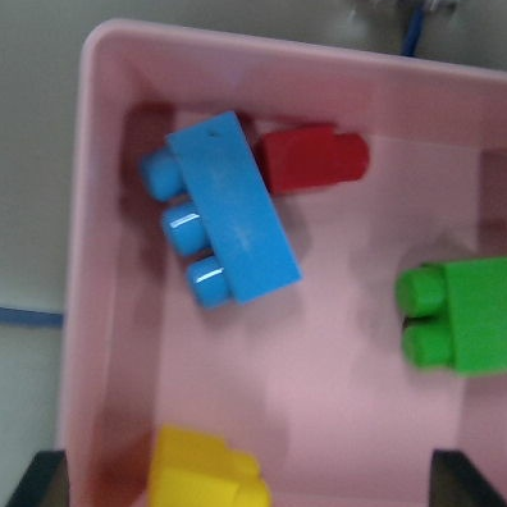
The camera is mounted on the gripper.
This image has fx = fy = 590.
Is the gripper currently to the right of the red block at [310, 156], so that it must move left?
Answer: nope
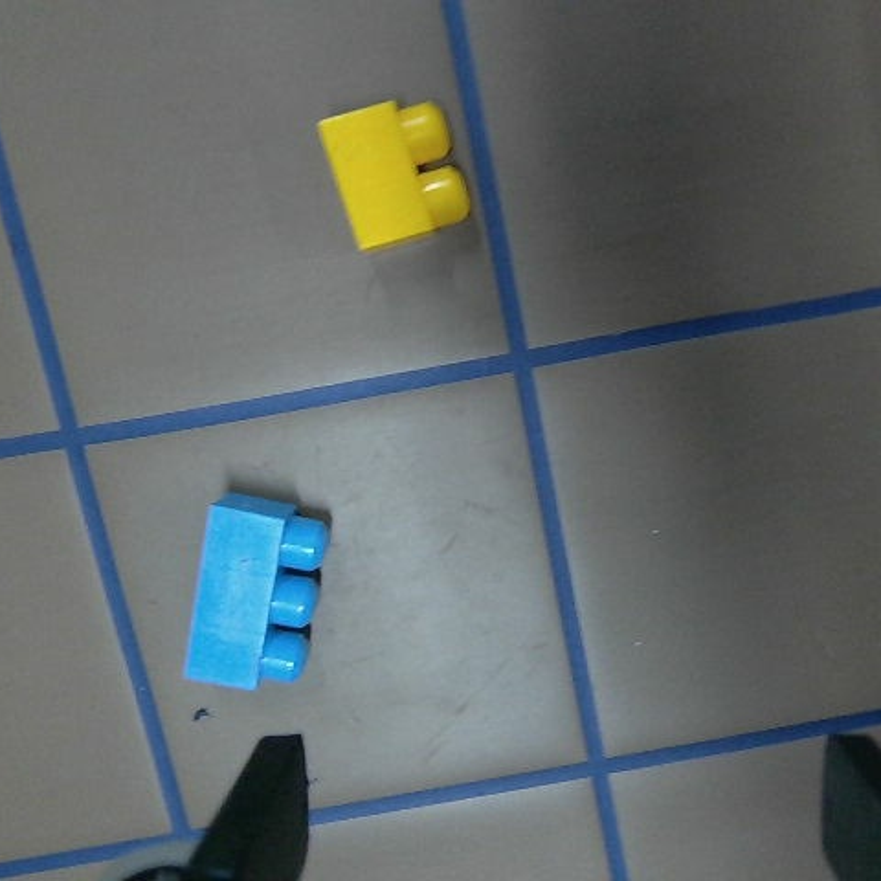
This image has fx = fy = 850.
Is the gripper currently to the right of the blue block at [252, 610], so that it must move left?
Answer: yep
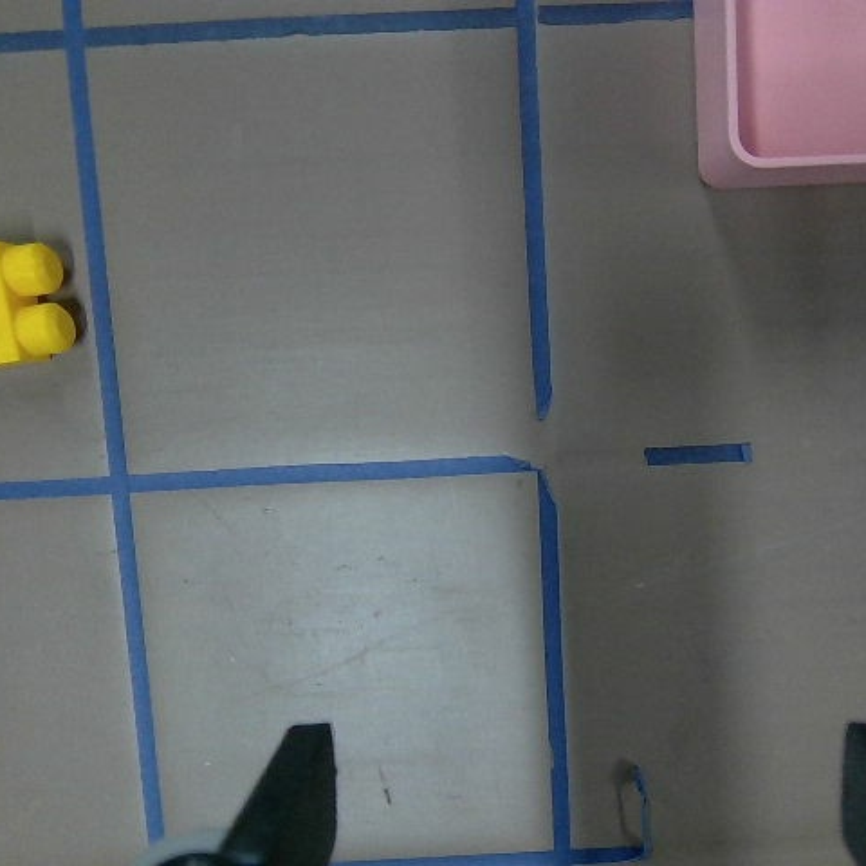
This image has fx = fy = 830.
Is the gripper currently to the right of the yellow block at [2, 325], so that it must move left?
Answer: yep
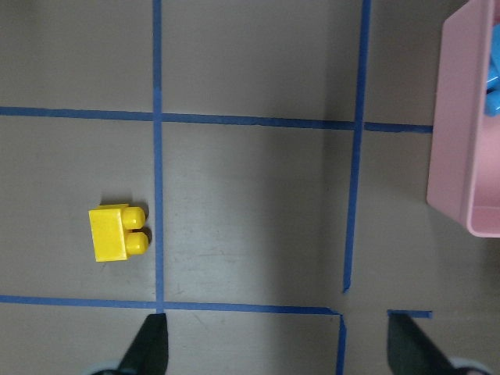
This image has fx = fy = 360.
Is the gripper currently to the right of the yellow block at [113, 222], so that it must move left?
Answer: yep
